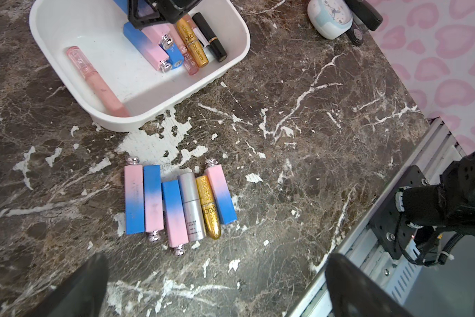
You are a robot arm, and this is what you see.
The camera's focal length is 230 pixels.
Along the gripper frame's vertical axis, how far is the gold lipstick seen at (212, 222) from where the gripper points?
5.2 inches down

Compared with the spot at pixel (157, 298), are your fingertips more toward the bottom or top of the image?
top

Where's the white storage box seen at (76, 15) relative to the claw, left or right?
left

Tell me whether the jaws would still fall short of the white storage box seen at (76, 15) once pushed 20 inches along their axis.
no

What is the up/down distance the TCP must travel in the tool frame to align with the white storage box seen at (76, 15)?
3.2 inches up

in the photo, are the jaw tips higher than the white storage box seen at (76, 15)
no

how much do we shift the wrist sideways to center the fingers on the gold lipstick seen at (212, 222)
0.2 inches to the left

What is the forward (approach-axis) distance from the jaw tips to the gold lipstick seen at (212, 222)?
about 5.7 inches

